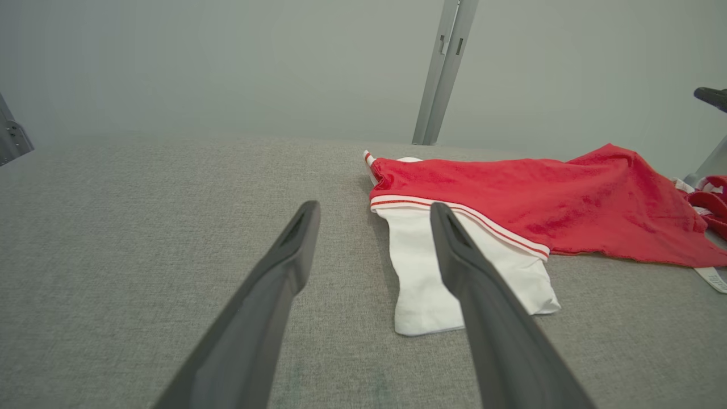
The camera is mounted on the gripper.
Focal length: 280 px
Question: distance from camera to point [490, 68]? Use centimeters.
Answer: 66.7 cm

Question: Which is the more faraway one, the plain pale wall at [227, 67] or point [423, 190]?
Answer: the plain pale wall at [227, 67]

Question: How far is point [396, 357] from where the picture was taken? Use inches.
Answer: 6.5 in

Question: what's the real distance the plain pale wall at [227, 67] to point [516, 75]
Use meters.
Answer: 0.685 m

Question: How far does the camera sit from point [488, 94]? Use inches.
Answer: 27.7 in

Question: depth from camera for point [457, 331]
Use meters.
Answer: 0.183 m

